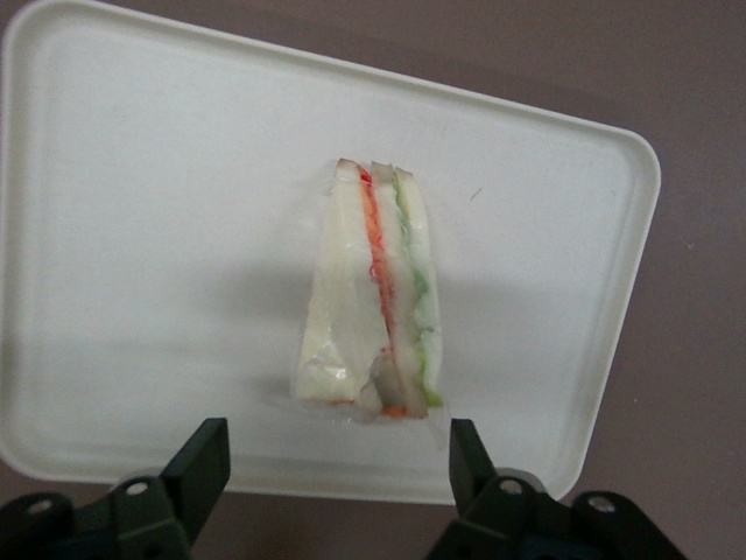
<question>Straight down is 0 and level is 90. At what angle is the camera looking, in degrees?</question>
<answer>13</answer>
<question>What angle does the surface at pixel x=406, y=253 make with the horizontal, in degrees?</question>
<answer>45</answer>
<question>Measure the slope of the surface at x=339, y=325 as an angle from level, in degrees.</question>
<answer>64</answer>
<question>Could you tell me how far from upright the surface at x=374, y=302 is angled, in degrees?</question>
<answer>65</answer>
